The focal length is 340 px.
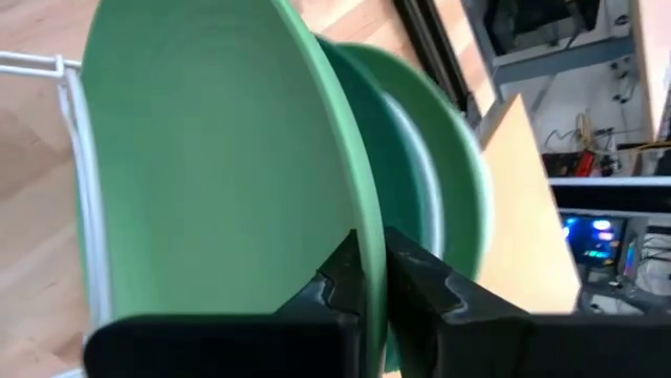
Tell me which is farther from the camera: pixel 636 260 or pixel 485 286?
pixel 636 260

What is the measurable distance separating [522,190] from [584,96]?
9.342ft

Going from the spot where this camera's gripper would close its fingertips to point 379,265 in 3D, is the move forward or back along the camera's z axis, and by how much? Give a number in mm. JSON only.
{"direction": "back", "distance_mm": 32}

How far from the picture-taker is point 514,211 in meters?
0.81

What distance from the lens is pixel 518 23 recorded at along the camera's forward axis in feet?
6.99

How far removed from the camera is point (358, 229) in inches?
3.10

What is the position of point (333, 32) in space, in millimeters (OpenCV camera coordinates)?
(-1, -210, 454)

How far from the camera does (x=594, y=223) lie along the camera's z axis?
92.31 inches

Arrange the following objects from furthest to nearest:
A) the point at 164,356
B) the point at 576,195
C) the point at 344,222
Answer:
the point at 576,195
the point at 344,222
the point at 164,356

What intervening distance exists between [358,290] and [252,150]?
8.4cm

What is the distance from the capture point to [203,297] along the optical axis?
167 millimetres

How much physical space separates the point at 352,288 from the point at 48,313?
0.31 metres

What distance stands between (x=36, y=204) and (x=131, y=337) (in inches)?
12.06

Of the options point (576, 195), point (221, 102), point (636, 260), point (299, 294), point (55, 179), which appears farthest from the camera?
point (636, 260)

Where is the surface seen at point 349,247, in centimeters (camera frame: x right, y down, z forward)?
(0.4, 1.5, 8.7)

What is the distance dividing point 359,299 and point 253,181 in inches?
3.37

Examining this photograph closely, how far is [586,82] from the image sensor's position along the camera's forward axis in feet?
9.75

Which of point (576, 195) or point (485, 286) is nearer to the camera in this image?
point (485, 286)

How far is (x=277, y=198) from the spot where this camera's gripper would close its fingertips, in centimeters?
4.1

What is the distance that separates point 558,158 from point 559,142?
32.3 centimetres

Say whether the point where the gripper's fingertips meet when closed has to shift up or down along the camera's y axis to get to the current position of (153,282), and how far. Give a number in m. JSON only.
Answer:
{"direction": "down", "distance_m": 0.033}

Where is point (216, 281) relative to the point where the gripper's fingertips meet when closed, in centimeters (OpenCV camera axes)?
(-6.7, 2.6, 5.2)

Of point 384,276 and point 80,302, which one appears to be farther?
point 80,302

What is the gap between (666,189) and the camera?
1.32m

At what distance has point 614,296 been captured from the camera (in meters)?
2.38

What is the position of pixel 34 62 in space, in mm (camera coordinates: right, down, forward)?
(-230, -96, 258)

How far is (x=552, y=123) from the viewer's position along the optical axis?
255.5 centimetres
